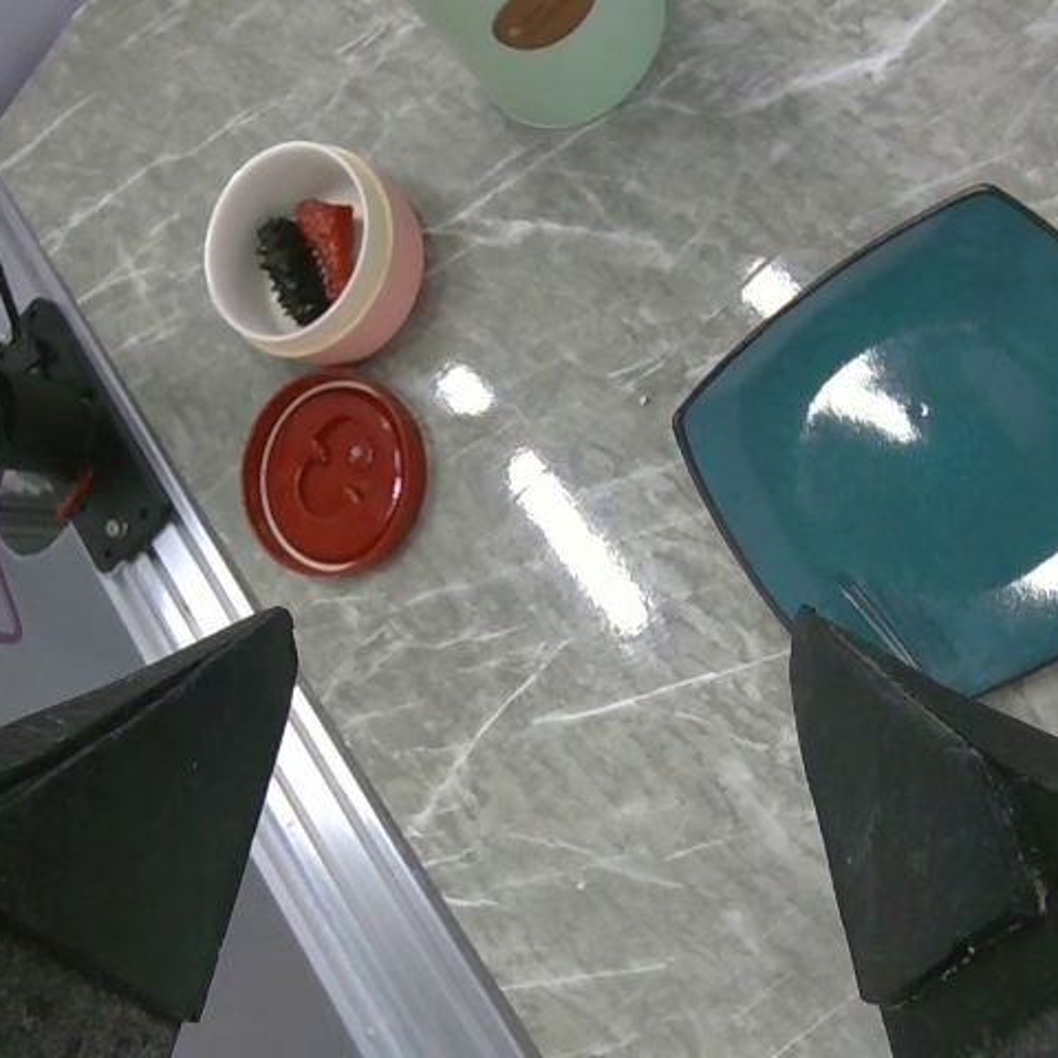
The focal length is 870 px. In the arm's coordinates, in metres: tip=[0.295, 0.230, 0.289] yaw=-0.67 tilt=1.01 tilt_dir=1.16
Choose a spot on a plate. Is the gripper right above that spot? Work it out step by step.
Plate: pixel (926, 463)
Going straight down, the gripper lands at: (782, 608)
Offset right in the picture ≈ 0.061 m
Offset up in the picture ≈ 0.061 m
Picture right, in the arm's axes = (cos(yaw), sin(yaw)) = (cos(-0.67), sin(-0.67)) = (0.784, -0.621)
Picture up, in the arm's axes = (-sin(yaw), cos(yaw)) = (0.621, 0.784)
Move = offset right × picture right + offset up × picture up = 0.061 × (0.784, -0.621) + 0.061 × (0.621, 0.784) = (0.086, 0.010) m
Target = tip + move = (0.295, 0.230) + (0.086, 0.010) = (0.381, 0.240) m
Distance to move = √(0.086² + 0.010²) = 0.087 m
Lined up (within 0.02 m)? 0.087 ≥ 0.02, so no
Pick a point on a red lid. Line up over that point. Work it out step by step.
Red lid: pixel (333, 461)
Going straight down, the gripper lands at: (782, 608)
Offset right in the picture ≈ -0.256 m
Offset up in the picture ≈ 0.082 m
Picture right, in the arm's axes = (cos(yaw), sin(yaw)) = (cos(-0.67), sin(-0.67)) = (0.784, -0.621)
Picture up, in the arm's axes = (-sin(yaw), cos(yaw)) = (0.621, 0.784)
Move = offset right × picture right + offset up × picture up = -0.256 × (0.784, -0.621) + 0.082 × (0.621, 0.784) = (-0.150, 0.223) m
Target = tip + move = (0.295, 0.230) + (-0.150, 0.223) = (0.145, 0.453) m
Distance to move = √((-0.150)² + 0.223²) = 0.269 m
Lined up already (within 0.02 m)? 0.269 ≥ 0.02, so no
